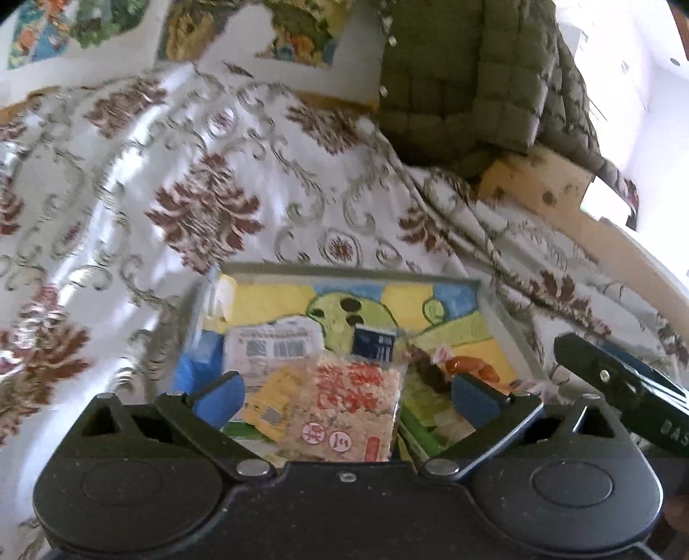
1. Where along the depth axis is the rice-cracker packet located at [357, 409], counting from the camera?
about 22.1 centimeters
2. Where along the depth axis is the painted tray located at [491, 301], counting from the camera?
about 41.1 centimeters
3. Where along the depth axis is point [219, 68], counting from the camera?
about 51.1 centimeters
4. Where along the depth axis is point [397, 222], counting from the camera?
about 55.6 centimeters
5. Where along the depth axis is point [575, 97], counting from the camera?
about 56.6 centimeters
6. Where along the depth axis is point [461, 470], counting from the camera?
about 5.7 centimeters
